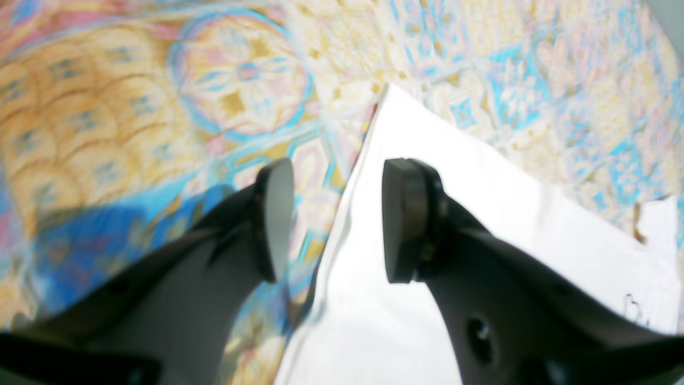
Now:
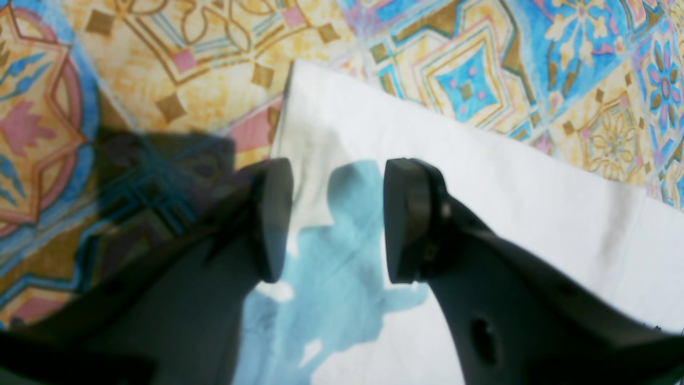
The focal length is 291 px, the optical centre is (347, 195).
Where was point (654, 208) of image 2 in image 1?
[571, 206]
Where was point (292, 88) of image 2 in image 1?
[385, 96]
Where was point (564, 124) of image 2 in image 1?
[512, 143]
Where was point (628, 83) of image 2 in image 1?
[549, 129]
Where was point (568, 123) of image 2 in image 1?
[515, 143]
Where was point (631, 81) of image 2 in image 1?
[551, 128]
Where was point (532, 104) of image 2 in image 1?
[495, 129]
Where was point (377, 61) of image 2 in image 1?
[423, 91]
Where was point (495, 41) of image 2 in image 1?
[477, 93]
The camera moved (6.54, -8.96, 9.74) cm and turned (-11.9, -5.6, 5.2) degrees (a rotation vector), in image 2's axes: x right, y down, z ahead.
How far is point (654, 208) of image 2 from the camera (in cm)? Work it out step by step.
Same point in image 1: (571, 206)
Lens distortion: small
With the camera's turn undone = (571, 206) rotated by (11.9, 5.6, -5.2) degrees = (623, 119)
Parallax in y = 119 - 208 = -89 px
Pixels from centre = 119 - 195 = -76 px
Depth = (focal length × move down - pixels from centre × move ahead) / parallax = (291 × (-8.96) - (-76) × 9.74) / (-89) = (-2607.36 - (-740.24)) / (-89) = -1867.12 / (-89) = 21.0 cm
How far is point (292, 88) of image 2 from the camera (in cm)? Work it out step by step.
Same point in image 1: (385, 96)
Lens distortion: small
With the camera's turn undone = (385, 96) rotated by (11.9, 5.6, -5.2) degrees = (407, 15)
Parallax in x = 407 - 292 = 115 px
Pixels from centre = 407 - 347 = 60 px
Depth = (focal length × move right - pixels from centre × move ahead) / parallax = (291 × 6.54 - 60 × 9.74) / 115 = (1903.14 - 584.4) / 115 = 1318.74 / 115 = 11.5 cm
